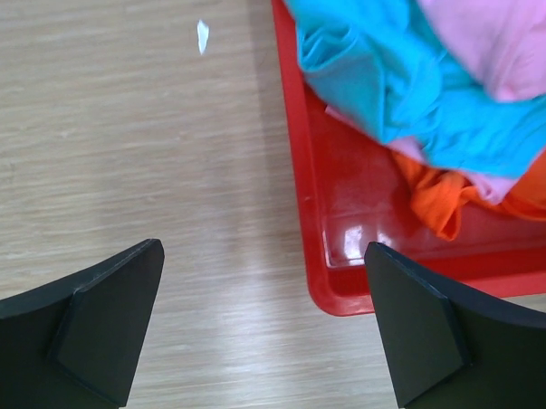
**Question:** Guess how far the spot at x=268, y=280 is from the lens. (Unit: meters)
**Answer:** About 0.299m.

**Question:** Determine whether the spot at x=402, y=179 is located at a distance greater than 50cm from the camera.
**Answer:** No.

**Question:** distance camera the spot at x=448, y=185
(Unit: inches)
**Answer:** About 10.0in.

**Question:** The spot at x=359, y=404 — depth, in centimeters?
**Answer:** About 29.1cm.

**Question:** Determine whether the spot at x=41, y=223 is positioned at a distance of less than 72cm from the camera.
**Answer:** Yes.

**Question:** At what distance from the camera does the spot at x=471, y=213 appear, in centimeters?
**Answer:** About 29.9cm.

